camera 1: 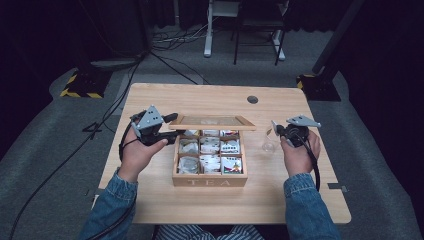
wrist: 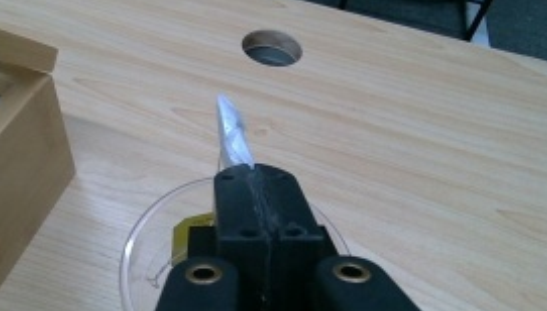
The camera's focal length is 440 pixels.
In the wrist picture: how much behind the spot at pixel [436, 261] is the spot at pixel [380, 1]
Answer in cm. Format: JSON {"estimate_cm": 158.4}
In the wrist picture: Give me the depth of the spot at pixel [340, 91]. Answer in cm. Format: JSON {"estimate_cm": 34.3}
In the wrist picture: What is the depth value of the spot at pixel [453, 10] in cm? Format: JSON {"estimate_cm": 187.6}
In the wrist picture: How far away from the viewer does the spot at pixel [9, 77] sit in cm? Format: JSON {"estimate_cm": 18.8}
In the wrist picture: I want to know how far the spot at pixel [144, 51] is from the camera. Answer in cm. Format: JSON {"estimate_cm": 33.3}
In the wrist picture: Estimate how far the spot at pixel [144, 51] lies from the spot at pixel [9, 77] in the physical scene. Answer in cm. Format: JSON {"estimate_cm": 15.3}
